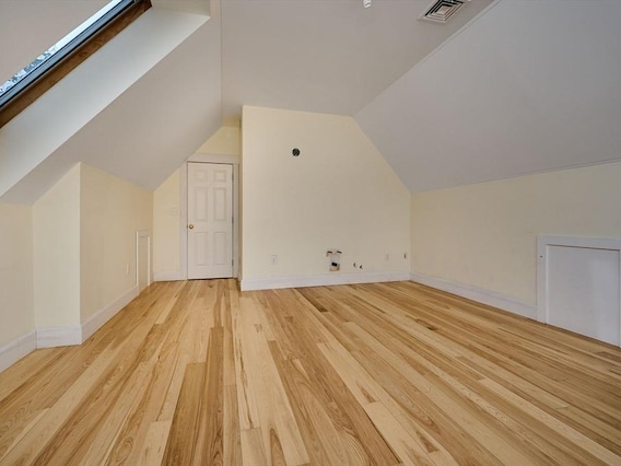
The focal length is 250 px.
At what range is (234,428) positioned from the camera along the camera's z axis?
3.38ft

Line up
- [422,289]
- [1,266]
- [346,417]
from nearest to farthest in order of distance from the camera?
[346,417] < [1,266] < [422,289]

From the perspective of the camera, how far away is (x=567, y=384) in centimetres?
143

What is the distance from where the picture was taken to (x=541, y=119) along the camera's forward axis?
206 cm

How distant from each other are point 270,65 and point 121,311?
276 centimetres

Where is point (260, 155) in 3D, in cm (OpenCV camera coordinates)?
(-67, -101, 327)

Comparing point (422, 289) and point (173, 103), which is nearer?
point (173, 103)

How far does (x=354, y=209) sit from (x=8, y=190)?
11.0ft

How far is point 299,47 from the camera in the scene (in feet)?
6.92

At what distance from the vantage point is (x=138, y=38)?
64.1 inches

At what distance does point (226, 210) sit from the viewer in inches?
155

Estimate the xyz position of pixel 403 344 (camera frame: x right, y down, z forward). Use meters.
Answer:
(0.66, 0.79, 1.85)

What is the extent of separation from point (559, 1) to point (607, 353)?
2210 mm

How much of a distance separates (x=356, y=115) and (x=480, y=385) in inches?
127

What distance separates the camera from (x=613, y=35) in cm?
149

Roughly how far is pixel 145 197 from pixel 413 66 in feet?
11.3

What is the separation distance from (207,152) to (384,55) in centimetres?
276

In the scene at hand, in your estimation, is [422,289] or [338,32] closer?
[338,32]

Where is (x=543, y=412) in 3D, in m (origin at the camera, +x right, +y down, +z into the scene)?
(1.05, 0.81, 1.21)

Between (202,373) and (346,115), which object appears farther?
(346,115)

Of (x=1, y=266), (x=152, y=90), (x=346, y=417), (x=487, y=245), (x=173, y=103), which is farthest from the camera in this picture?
(x=487, y=245)

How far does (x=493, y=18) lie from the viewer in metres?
1.79

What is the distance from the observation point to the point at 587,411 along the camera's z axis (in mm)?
1224
